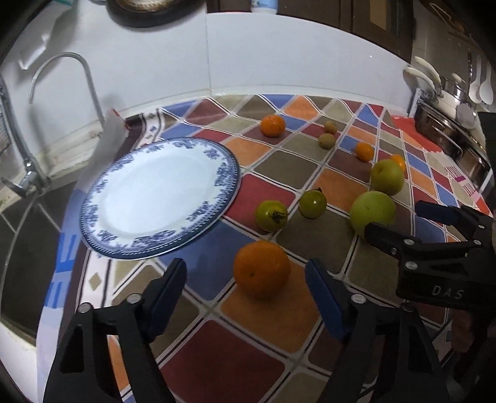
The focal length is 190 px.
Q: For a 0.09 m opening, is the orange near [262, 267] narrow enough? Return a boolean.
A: true
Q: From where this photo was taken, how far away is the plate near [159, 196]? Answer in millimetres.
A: roughly 208 mm
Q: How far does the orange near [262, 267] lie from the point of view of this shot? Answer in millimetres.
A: roughly 118 mm
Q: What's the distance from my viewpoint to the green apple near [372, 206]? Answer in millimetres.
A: roughly 143 mm
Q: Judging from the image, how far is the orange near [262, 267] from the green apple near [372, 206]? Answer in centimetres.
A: roughly 11.3 cm
